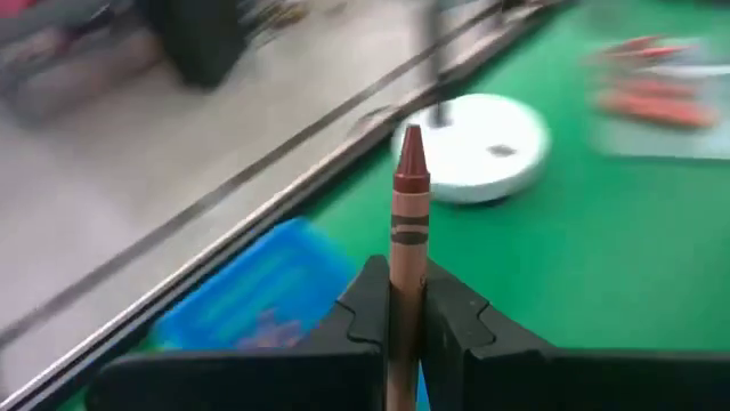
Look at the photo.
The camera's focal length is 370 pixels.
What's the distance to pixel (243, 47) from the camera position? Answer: Along the camera's viewing axis, pixel (243, 47) is 2.37 metres out.
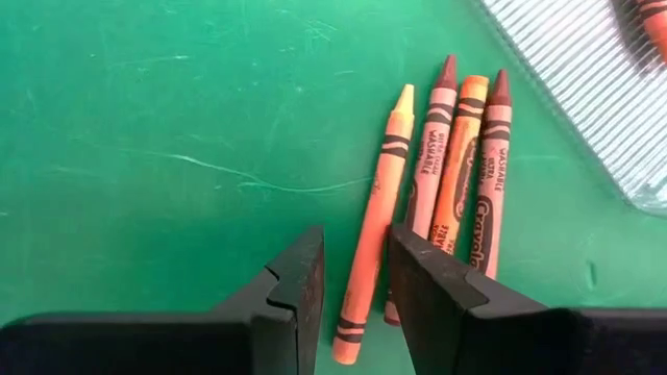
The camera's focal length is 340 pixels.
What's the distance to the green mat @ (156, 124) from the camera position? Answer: Along the camera's viewing axis, the green mat @ (156, 124) is 0.11 metres out.
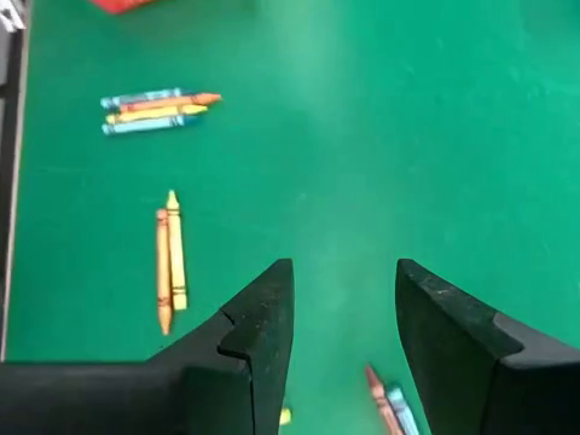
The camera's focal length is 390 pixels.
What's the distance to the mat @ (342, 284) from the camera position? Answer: Along the camera's viewing axis, the mat @ (342, 284) is 0.26 metres out.
